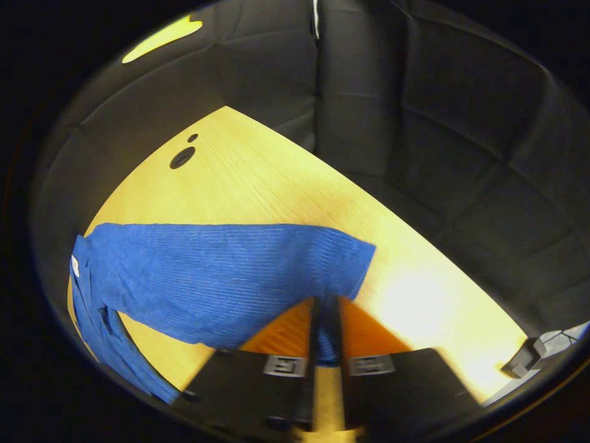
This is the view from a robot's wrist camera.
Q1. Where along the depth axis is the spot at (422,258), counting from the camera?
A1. 13.8 cm

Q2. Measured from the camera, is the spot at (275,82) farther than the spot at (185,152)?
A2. Yes

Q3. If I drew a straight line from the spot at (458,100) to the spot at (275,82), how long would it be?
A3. 44.6 cm

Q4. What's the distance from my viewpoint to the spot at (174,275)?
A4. 17.3 cm

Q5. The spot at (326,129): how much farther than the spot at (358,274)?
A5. 43.4 cm

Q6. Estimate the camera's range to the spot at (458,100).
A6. 22.7 cm

